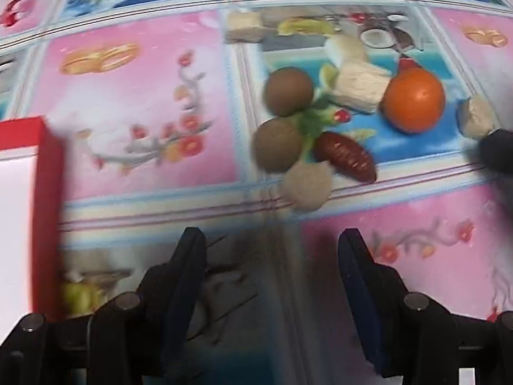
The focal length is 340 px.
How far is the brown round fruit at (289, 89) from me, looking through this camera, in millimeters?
161 mm

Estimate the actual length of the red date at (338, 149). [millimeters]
31 mm

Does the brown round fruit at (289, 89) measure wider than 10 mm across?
Yes

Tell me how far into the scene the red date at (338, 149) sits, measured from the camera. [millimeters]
148 mm

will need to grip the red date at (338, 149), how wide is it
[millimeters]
16 mm

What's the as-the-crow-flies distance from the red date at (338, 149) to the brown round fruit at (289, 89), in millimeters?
38 mm

